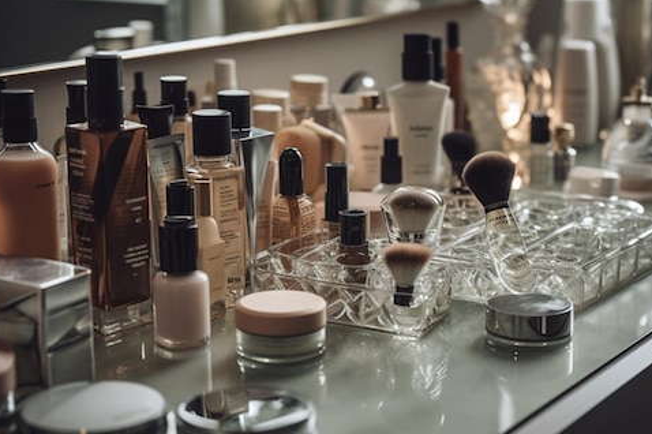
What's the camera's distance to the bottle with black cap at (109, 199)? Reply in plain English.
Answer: The bottle with black cap at (109, 199) lies at roughly 109.2 cm from the camera.
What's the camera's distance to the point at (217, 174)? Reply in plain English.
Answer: The point at (217, 174) lies at roughly 114.3 cm from the camera.
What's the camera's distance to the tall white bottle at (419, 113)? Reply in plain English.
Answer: The tall white bottle at (419, 113) lies at roughly 137.3 cm from the camera.
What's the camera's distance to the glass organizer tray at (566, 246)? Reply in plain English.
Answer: The glass organizer tray at (566, 246) lies at roughly 123.4 cm from the camera.
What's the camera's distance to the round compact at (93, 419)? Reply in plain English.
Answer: The round compact at (93, 419) lies at roughly 96.2 cm from the camera.
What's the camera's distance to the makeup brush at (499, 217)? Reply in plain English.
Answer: The makeup brush at (499, 217) lies at roughly 116.2 cm from the camera.
